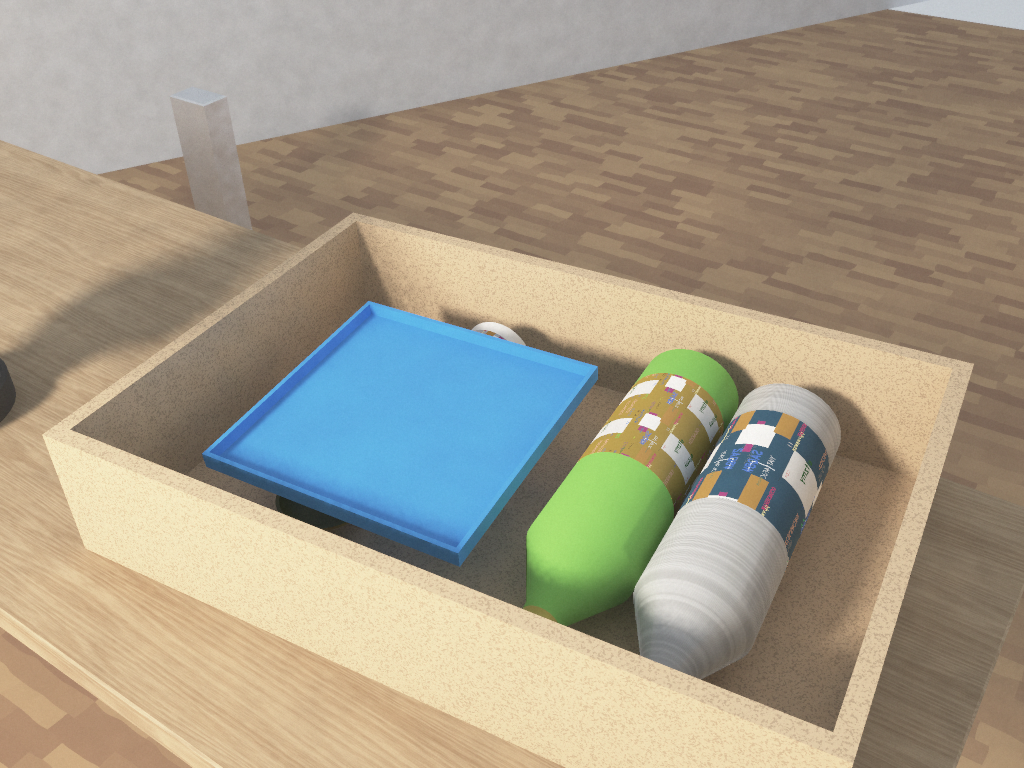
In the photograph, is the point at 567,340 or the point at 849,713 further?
the point at 567,340

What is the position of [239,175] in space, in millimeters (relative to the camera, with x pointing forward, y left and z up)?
(2772, 735, 562)

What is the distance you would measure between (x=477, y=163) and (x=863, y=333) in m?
1.492

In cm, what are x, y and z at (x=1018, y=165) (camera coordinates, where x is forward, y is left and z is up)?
(342.4, -168.7, 72.8)

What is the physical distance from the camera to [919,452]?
2.842 ft

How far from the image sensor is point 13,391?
99.8 cm

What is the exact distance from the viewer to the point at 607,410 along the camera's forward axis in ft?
3.172

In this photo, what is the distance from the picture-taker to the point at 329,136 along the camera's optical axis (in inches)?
147.56

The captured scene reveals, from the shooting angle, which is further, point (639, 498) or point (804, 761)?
point (639, 498)

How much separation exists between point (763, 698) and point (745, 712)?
157 millimetres

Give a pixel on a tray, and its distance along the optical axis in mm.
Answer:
(406, 428), 839 mm

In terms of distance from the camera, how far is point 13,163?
4.784 ft

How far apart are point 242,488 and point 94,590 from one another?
0.146m

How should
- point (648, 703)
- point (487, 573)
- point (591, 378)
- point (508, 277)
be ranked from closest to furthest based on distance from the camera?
point (648, 703)
point (487, 573)
point (591, 378)
point (508, 277)

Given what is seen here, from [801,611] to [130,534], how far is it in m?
0.512

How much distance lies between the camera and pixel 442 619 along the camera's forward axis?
645 millimetres

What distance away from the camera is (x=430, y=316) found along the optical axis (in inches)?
41.62

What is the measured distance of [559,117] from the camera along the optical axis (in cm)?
384.4
